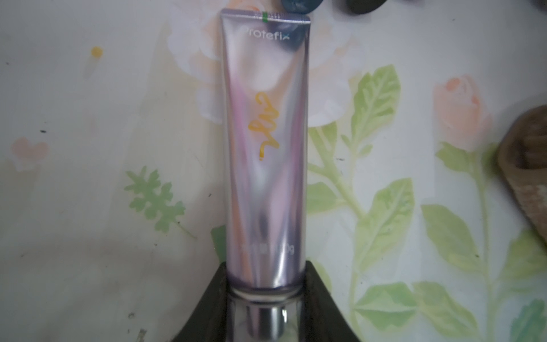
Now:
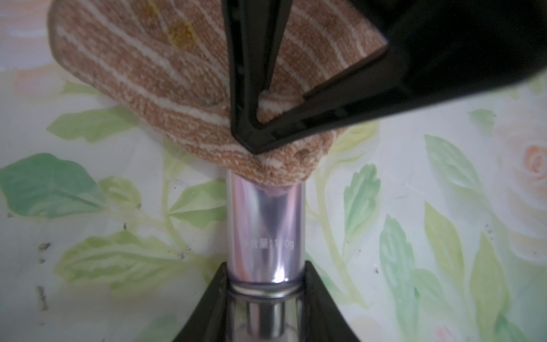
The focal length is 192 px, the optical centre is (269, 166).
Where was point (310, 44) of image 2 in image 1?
moved
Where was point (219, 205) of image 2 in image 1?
[399, 310]
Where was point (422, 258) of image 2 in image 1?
out of view
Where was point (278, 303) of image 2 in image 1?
moved
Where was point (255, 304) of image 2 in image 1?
moved
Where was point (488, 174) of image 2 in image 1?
out of view
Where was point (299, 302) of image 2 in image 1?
on the gripper
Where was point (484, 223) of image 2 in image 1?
out of view
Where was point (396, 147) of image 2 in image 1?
out of view
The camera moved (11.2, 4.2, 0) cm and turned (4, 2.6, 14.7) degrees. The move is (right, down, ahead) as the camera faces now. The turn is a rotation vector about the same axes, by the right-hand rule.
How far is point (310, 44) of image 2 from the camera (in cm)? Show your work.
Match in image 1: it moved, so can't triangulate
Depth by eye: about 9.0 cm
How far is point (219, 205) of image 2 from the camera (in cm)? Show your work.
Match in image 1: (399, 310)
Lens distortion: small, but non-square pixels can throw off triangulation
Depth by eye: about 10.4 cm
